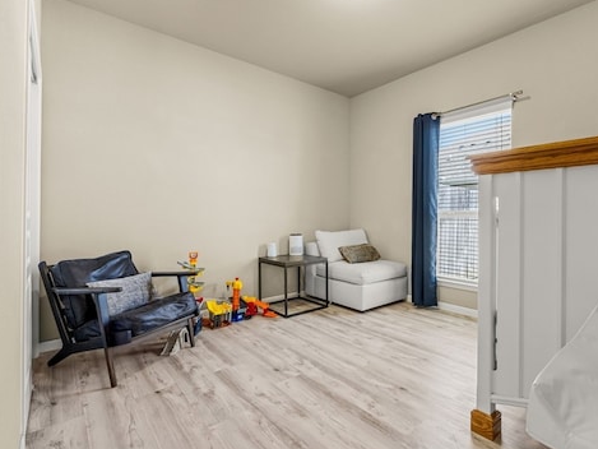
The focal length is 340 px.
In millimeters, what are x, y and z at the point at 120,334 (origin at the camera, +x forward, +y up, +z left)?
(2249, -681, 1079)

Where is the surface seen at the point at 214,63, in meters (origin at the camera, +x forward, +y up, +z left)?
(3.63, 1.68, 0.84)

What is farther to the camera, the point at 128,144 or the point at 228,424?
the point at 128,144

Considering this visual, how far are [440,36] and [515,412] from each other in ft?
10.2

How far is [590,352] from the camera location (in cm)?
75

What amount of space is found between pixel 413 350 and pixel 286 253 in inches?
81.5

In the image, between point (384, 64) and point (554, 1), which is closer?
point (554, 1)

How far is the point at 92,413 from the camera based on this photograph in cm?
191

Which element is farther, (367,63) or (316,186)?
(316,186)

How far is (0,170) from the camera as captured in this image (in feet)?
3.11

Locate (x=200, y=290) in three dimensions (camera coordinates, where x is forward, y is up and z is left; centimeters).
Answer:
(354, -66, 95)

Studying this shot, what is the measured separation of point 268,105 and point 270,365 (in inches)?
114

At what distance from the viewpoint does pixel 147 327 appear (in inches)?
91.7

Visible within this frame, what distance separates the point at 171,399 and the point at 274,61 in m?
3.34

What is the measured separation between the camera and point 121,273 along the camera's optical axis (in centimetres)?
281

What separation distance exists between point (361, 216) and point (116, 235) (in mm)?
2856

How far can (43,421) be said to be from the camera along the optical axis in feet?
6.15

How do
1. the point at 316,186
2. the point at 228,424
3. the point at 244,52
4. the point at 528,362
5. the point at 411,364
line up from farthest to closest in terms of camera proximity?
1. the point at 316,186
2. the point at 244,52
3. the point at 411,364
4. the point at 228,424
5. the point at 528,362

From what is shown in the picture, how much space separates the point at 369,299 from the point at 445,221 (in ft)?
4.11

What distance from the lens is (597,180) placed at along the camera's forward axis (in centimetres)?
106

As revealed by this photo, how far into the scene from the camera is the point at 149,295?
276 cm

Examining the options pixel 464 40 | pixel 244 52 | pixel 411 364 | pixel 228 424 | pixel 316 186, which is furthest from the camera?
pixel 316 186

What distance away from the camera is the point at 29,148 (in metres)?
2.16
